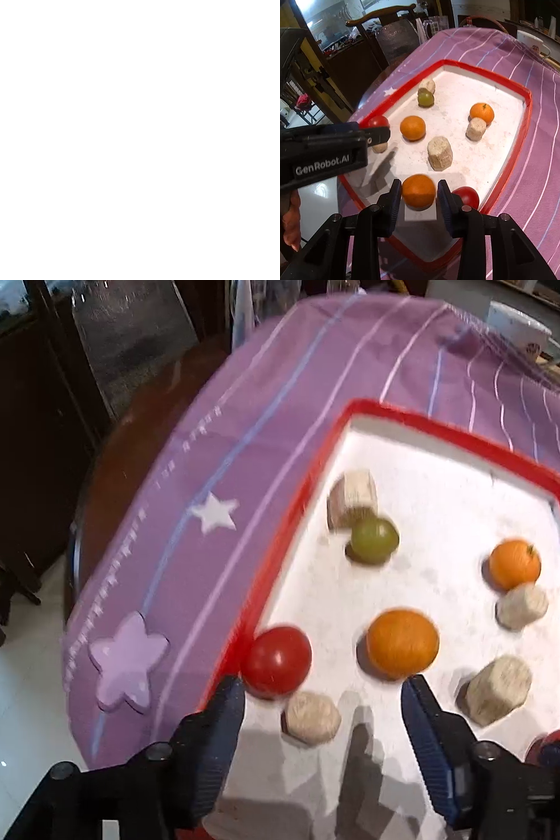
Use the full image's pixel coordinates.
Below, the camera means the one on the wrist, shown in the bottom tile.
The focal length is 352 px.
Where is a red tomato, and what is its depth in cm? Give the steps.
Position in the image: (278, 661)
Opposite edges: (259, 699), (294, 626)
Size in pixels = sqrt((294 - 259)**2 + (699 - 626)**2) = 81 px
Actual size ~ 3.6 cm
Depth = focal length * actual size / size in pixels = 352 * 3.6 / 81 = 15.6 cm
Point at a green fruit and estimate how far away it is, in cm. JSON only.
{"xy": [372, 540], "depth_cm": 18.9}
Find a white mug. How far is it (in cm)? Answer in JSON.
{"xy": [525, 333], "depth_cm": 32.1}
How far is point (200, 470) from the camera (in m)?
0.228
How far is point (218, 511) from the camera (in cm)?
21.1
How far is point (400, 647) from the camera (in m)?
0.151
